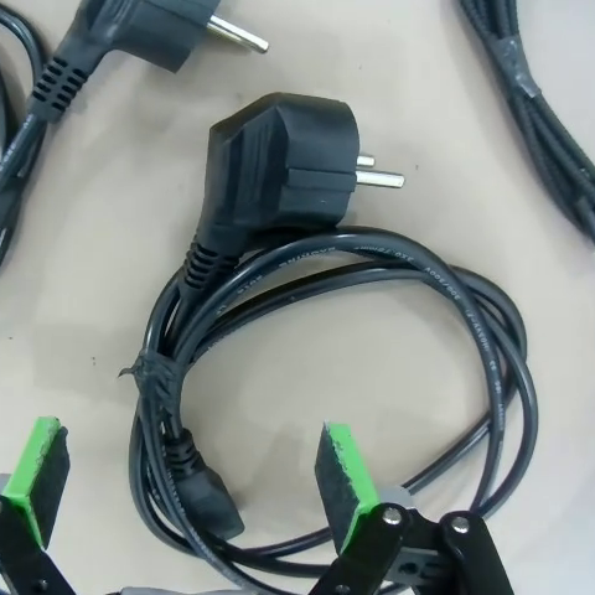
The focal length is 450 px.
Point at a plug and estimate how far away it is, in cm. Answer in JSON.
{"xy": [288, 166], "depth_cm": 10.7}
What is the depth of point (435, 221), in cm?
13.9
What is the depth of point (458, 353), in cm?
15.5
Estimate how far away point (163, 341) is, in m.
0.144
